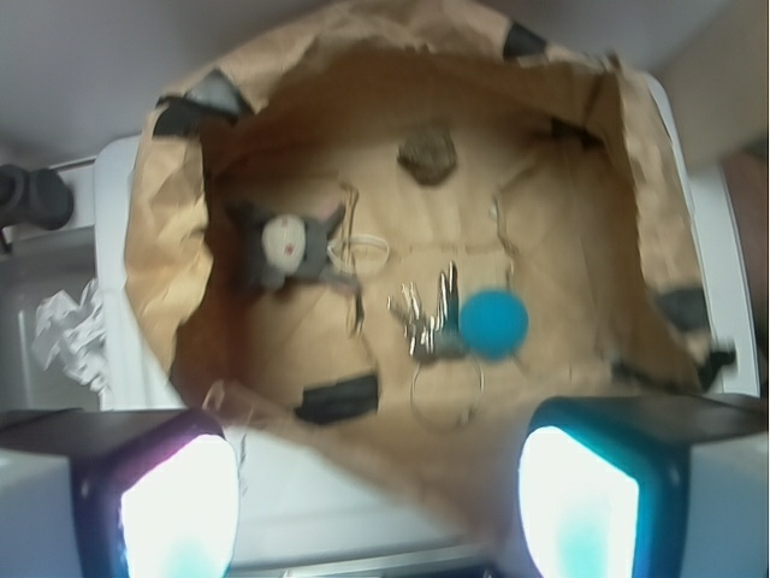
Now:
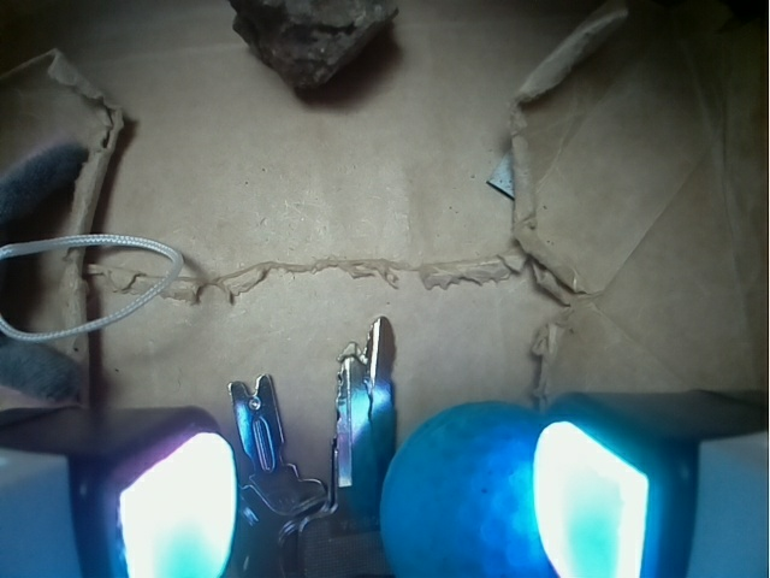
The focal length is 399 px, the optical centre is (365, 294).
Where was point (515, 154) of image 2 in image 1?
[498, 205]
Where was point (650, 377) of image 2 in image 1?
[547, 282]
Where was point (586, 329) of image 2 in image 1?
[523, 266]
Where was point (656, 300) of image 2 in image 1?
[549, 255]
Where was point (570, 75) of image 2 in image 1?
[519, 174]
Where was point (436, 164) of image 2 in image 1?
[470, 208]
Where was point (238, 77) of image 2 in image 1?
[395, 175]
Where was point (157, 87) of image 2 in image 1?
[364, 178]
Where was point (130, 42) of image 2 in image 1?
[350, 158]
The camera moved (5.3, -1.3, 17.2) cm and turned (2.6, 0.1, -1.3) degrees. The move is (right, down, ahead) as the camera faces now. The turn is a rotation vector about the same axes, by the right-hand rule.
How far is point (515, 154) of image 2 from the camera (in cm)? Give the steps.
Same point in image 1: (498, 205)
Lens distortion: small
Without the rotation = (498, 205) rotated by (-2.6, -0.1, 1.3) degrees = (498, 227)
Parallax in y = 227 − 154 = 73 px
Pixels from centre = 227 − 294 = -67 px
Depth = (focal length × move down − pixels from centre × move ahead) / parallax = (399 × (-1.3) − (-67) × 17.2) / 73 = (-518.7 − (-1152.4)) / 73 = 633.7 / 73 = 8.7 cm
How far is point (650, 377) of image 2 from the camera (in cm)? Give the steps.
Same point in image 1: (547, 282)
Lens distortion: too large to triangulate
Estimated depth ≈ 8.8 cm
